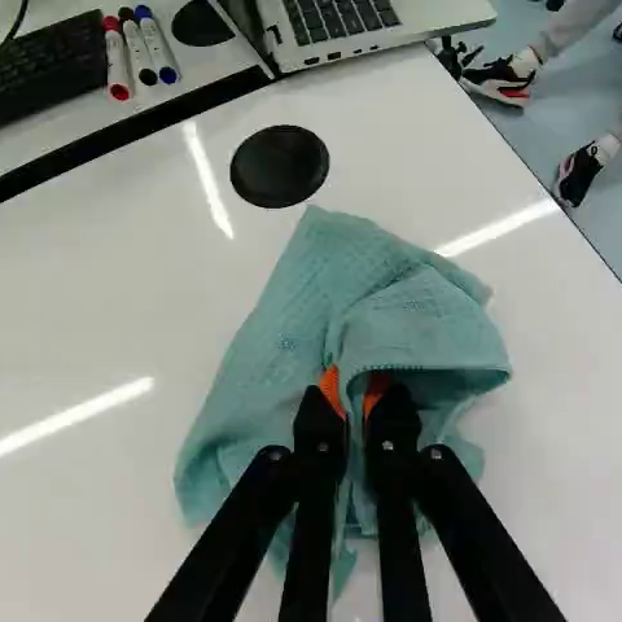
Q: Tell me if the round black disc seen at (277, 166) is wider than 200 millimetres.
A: nope
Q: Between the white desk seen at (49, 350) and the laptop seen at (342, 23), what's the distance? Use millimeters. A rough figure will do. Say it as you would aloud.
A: three hundred ninety-five millimetres
